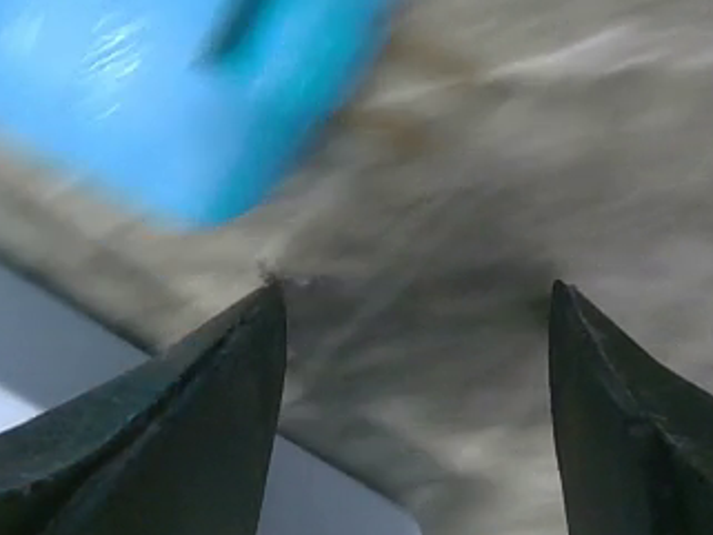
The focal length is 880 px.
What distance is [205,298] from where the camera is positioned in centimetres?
15.4

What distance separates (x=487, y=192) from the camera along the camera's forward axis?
140mm

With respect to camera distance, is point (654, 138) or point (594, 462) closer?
point (594, 462)

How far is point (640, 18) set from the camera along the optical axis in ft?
0.408

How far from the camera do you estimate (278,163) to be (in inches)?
4.99

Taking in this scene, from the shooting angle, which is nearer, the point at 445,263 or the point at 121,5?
the point at 121,5

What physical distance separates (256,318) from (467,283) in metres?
0.038

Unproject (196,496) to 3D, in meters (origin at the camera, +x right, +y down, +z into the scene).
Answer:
(-0.018, 0.026, 0.103)

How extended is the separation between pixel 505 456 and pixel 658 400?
0.076 m

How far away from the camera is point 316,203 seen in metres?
0.144

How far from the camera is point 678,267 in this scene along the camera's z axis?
143mm

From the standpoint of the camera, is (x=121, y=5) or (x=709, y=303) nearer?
(x=121, y=5)

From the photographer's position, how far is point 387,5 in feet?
0.417

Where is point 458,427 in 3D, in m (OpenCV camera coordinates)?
(0.019, 0.029, 0.163)

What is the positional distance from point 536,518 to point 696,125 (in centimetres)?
8.4

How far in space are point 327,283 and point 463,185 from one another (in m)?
0.029

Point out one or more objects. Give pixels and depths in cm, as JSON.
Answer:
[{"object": "plug", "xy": [163, 5], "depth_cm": 11.3}]

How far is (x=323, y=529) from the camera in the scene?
6.03 inches
